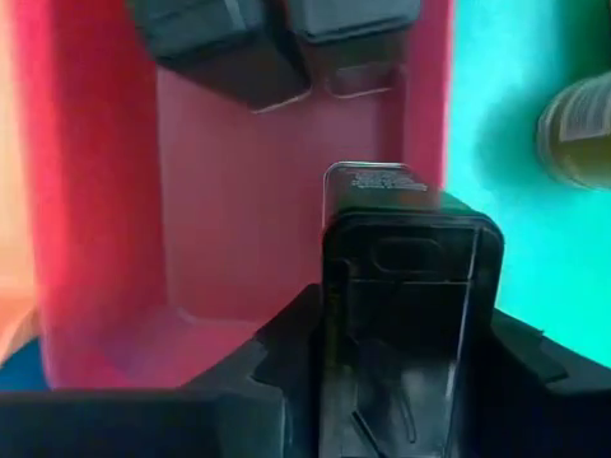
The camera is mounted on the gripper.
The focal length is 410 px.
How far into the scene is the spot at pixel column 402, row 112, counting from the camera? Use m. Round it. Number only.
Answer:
0.17
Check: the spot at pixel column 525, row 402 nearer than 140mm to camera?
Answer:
Yes
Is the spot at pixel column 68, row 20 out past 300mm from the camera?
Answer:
No
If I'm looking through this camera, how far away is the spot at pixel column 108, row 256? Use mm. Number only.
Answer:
162
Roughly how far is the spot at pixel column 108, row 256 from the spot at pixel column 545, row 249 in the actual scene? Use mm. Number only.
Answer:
181
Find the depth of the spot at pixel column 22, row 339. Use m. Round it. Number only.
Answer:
0.14
